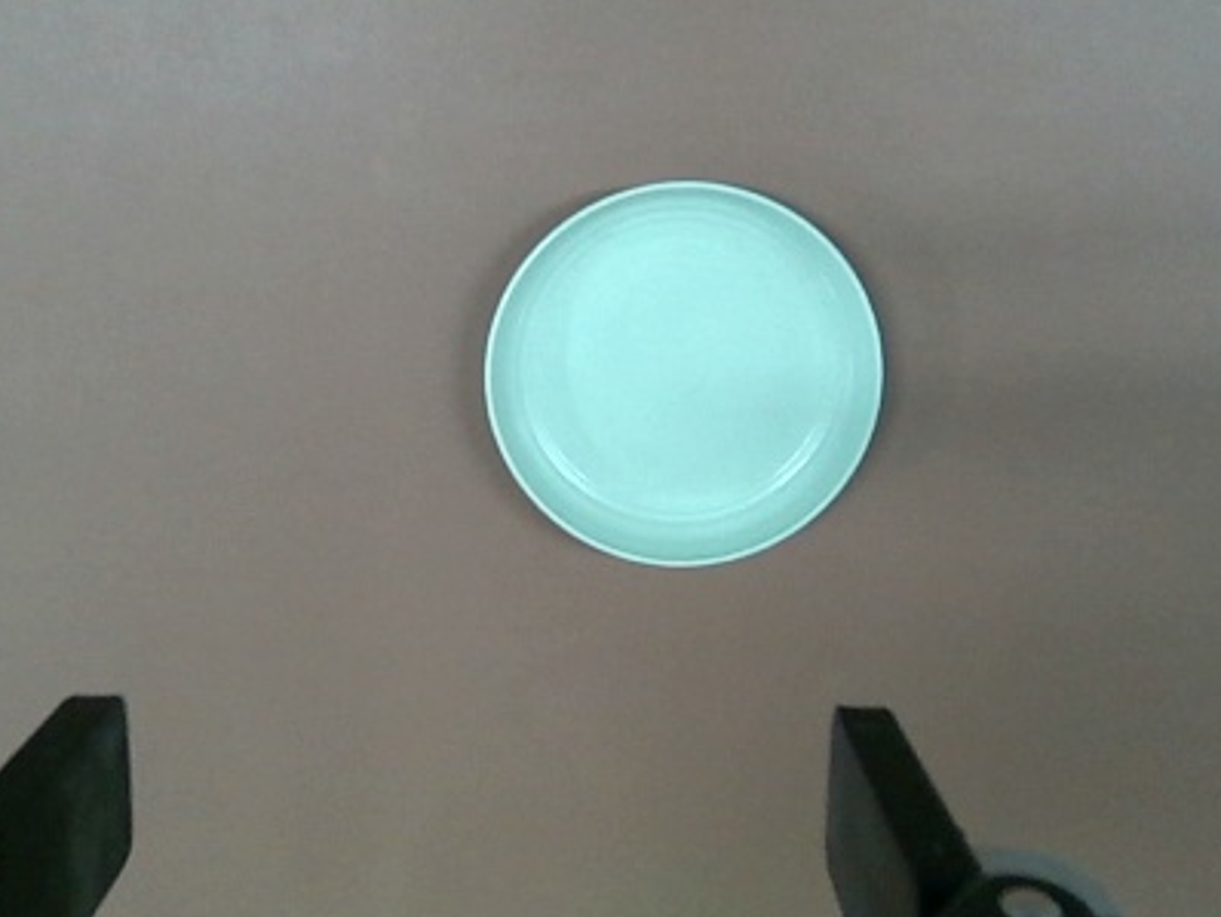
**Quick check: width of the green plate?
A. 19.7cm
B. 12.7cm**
A

